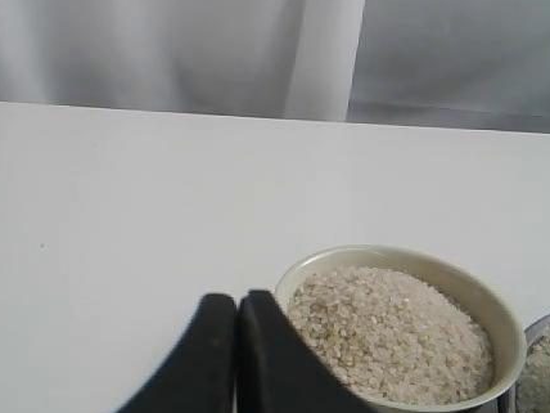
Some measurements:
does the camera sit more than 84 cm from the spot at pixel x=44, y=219 nope
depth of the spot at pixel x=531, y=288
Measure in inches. Around 17.4 in.
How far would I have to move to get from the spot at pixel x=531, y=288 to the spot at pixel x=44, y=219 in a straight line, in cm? I'd say 35.5 cm.
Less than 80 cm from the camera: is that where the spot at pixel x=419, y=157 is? yep
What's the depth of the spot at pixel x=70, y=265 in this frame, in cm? Approximately 43.5 cm.
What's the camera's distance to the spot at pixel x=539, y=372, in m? Around 0.331 m.
